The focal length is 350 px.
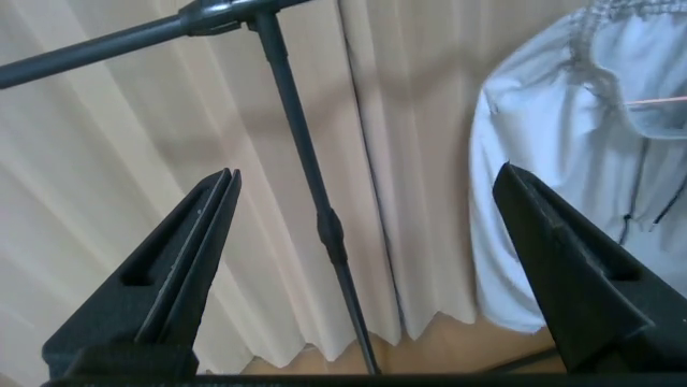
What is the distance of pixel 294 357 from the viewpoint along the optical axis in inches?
43.95

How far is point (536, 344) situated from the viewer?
108.2cm

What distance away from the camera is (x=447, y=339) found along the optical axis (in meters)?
1.144

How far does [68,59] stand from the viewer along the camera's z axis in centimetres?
30.0

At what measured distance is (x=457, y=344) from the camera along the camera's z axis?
3.697ft

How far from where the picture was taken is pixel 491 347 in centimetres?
110.0

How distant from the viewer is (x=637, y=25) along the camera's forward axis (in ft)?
1.191

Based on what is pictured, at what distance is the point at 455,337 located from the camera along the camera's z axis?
1145 millimetres

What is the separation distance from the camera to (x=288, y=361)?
1.126 meters

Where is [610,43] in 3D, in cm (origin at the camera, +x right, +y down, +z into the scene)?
(30.4, -16.7, 38.8)
